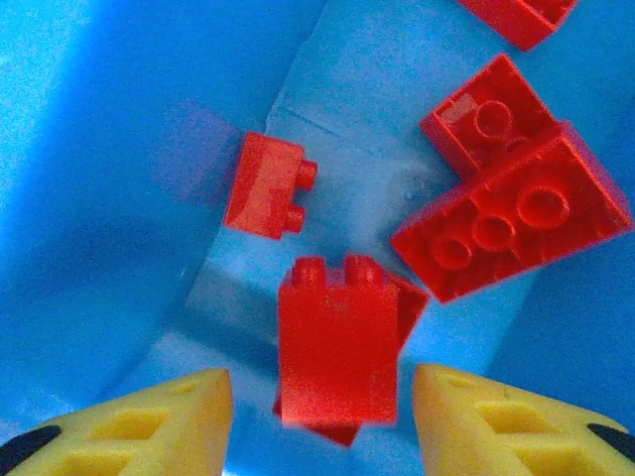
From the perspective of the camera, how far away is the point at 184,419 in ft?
0.217

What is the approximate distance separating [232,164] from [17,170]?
88 millimetres

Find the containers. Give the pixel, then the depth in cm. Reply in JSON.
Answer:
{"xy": [80, 149], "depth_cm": 5.5}

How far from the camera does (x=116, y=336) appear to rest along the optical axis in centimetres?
10.3

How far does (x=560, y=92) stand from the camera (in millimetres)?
152

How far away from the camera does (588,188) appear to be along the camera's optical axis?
10.5cm

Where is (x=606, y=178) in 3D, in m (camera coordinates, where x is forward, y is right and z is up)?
(0.108, 0.081, 0.017)

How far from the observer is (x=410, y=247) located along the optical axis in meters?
0.138

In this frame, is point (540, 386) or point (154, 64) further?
point (540, 386)

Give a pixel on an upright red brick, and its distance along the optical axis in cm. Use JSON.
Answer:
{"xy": [337, 351], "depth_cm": 10.3}

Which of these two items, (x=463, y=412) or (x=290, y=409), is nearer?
(x=463, y=412)

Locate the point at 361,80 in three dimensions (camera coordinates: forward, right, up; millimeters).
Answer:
(150, 17, 61)

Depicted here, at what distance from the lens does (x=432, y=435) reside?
8.0 centimetres

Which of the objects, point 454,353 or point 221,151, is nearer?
point 221,151

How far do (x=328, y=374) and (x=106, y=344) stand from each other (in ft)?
0.191

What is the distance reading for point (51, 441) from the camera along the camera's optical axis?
0.060 metres

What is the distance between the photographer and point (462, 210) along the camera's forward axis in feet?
0.408

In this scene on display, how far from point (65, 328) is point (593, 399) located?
13.5cm

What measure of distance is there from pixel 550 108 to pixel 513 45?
29 millimetres
